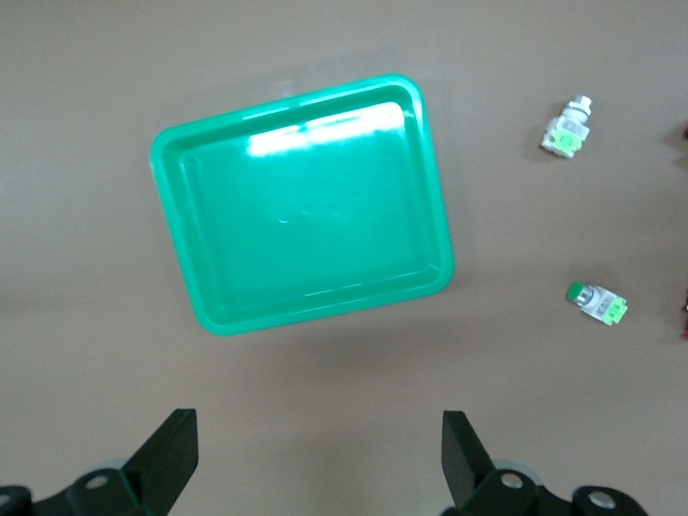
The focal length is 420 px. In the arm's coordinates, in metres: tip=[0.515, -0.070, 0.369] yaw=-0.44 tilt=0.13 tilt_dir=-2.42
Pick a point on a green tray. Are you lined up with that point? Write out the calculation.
Green tray: pixel (304, 209)
Going straight down, the gripper lands at: (355, 248)
Offset right in the picture ≈ -0.063 m
Offset up in the picture ≈ 0.052 m
Picture right, in the arm's axes = (cos(yaw), sin(yaw)) = (cos(-0.44), sin(-0.44)) = (0.905, -0.426)
Picture up, in the arm's axes = (-sin(yaw), cos(yaw)) = (0.426, 0.905)
Move = offset right × picture right + offset up × picture up = -0.063 × (0.905, -0.426) + 0.052 × (0.426, 0.905) = (-0.035, 0.074) m
New position = tip + move = (0.515, -0.070) + (-0.035, 0.074) = (0.480, 0.004) m
Length of the move = √((-0.035)² + 0.074²) = 0.082 m
Lined up (within 0.02 m)? 0.082 ≥ 0.02, so no
